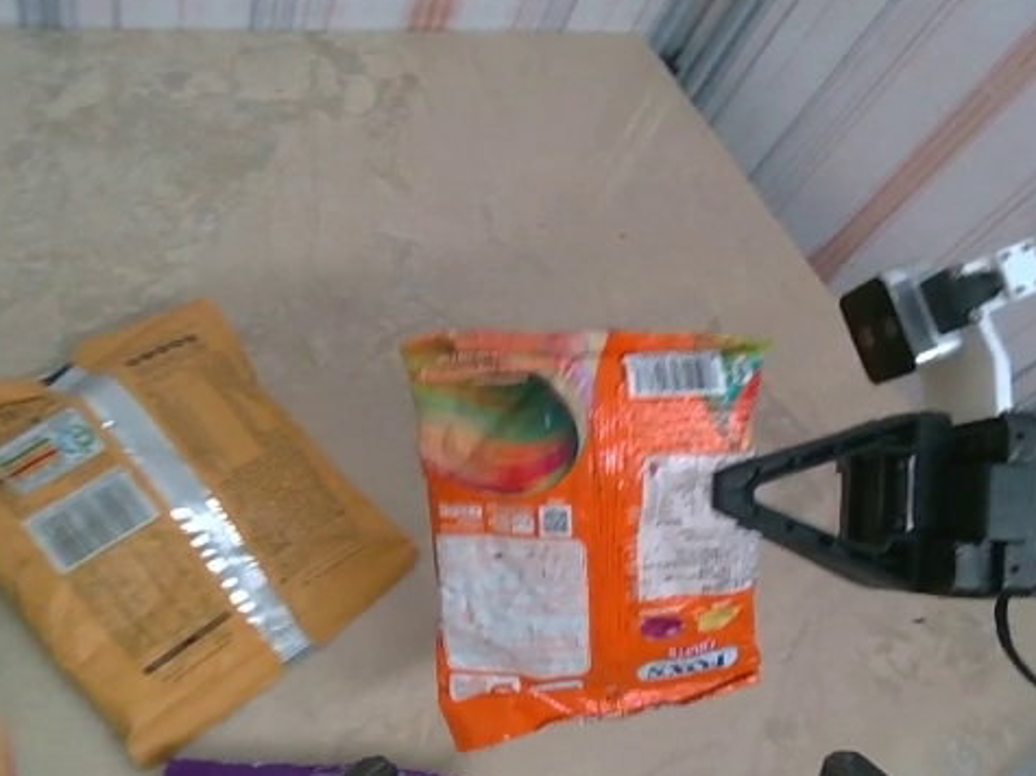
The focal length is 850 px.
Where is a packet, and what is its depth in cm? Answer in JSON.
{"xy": [594, 578], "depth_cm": 31.9}
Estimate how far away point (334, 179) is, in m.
0.551
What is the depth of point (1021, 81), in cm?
64.8
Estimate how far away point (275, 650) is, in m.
0.395
